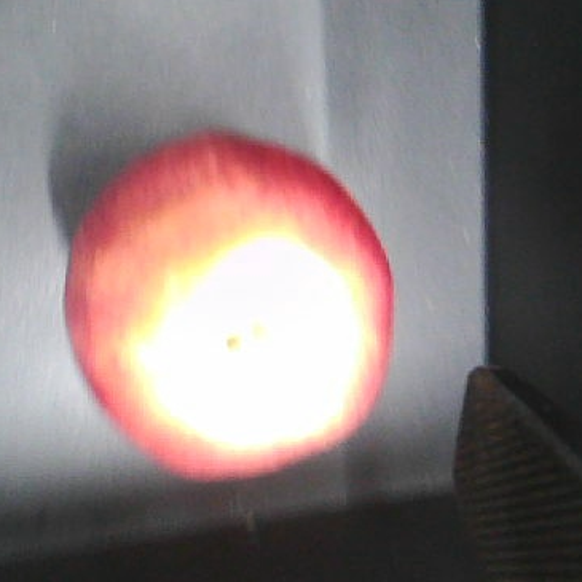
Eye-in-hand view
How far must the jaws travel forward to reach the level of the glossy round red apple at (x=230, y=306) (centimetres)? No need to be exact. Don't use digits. four centimetres
